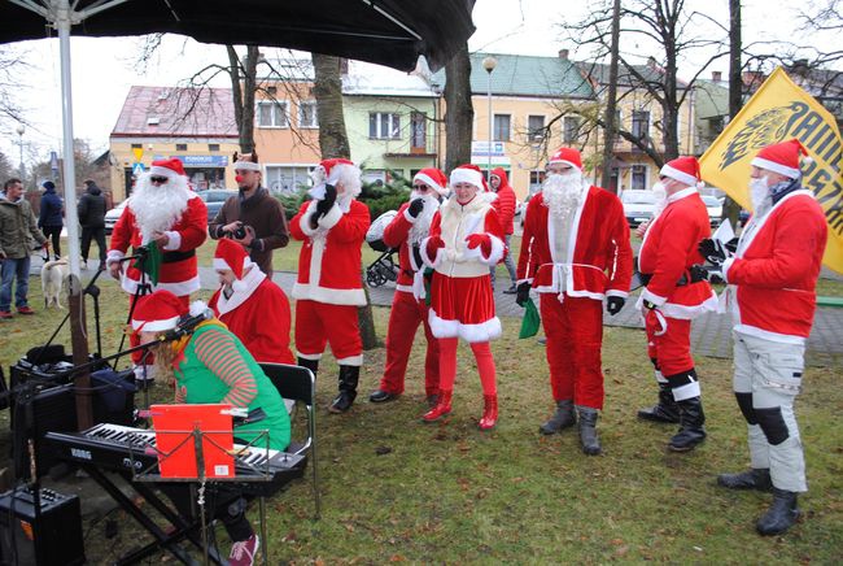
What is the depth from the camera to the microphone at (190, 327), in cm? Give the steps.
Edges: (165, 341), (208, 308)
True span across the line of sight ≈ 24.6 cm
Span in the image = √((208 − 165)² + (341 − 308)²) = 54 px
Focal length ≈ 640 px
Depth = focal length × true span ÷ span in the image = 640 × 24.6 ÷ 54 = 291.6 cm
